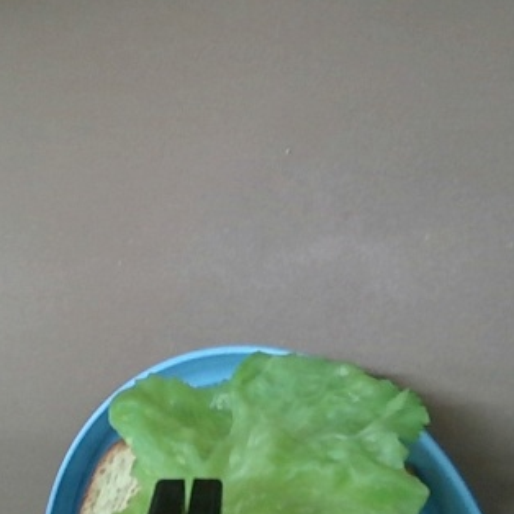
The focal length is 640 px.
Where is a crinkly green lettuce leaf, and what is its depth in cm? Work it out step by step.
Pixel: (303, 437)
Edges: (133, 450), (420, 481)
Apparent size = sqrt((420 - 133)^2 + (481 - 450)^2) = 289 px
Actual size: about 7.7 cm
Depth = focal length * actual size / apparent size = 640 * 7.7 / 289 = 17.1 cm
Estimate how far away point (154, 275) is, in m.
0.310
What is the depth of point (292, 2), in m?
0.295
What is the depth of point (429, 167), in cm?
26.4
